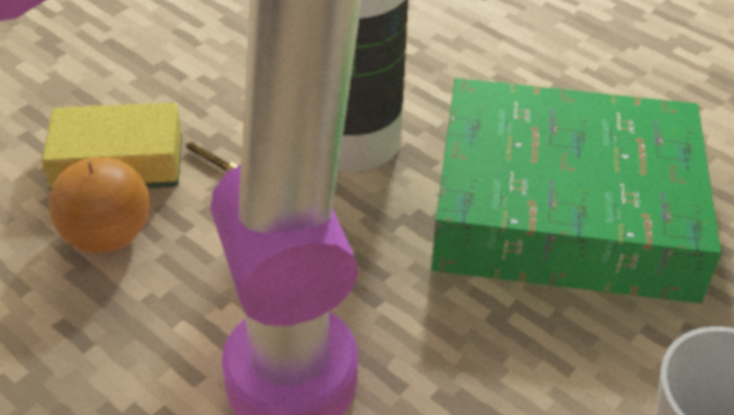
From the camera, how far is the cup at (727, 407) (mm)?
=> 623
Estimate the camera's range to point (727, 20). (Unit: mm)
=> 973
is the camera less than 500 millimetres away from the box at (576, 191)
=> no
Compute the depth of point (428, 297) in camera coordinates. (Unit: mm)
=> 722
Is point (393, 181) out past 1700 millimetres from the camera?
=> no
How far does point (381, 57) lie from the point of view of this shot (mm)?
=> 735
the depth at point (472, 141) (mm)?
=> 756
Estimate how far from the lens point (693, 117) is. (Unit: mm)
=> 780
